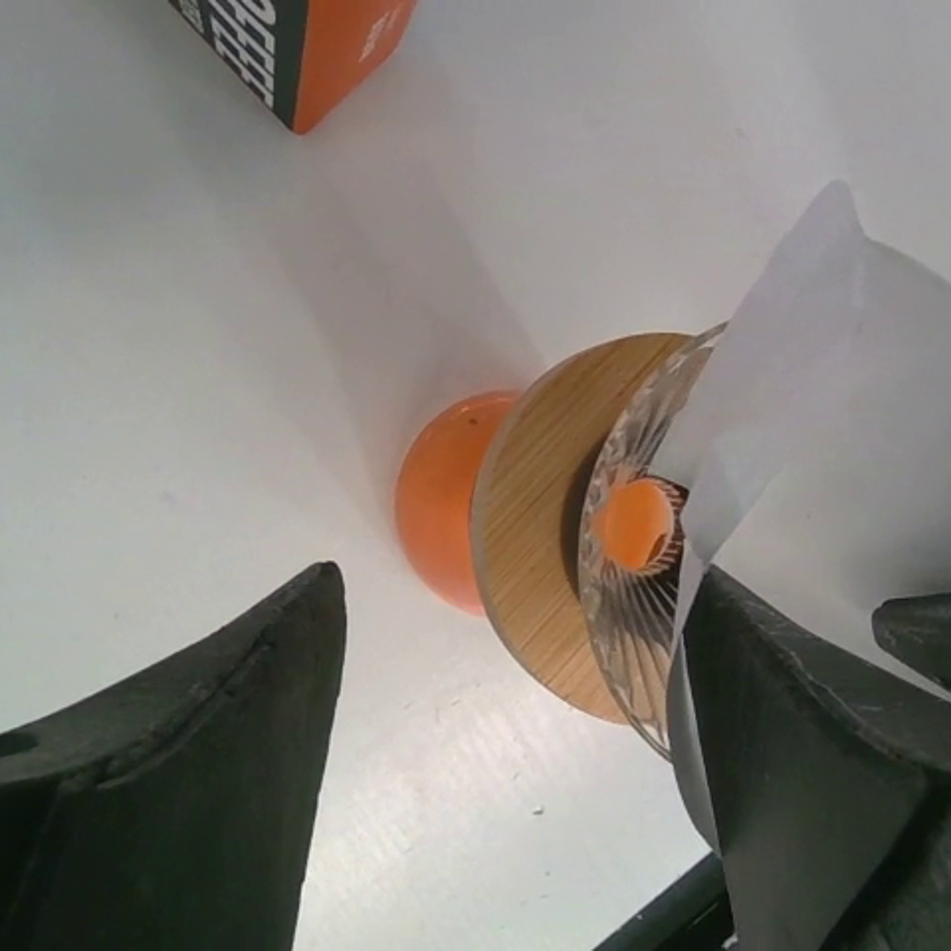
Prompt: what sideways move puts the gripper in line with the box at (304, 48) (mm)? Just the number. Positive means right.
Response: -60

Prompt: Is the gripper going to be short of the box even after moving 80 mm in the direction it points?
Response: yes

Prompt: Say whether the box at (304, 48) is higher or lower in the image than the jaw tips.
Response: higher

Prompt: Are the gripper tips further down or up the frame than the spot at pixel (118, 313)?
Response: down

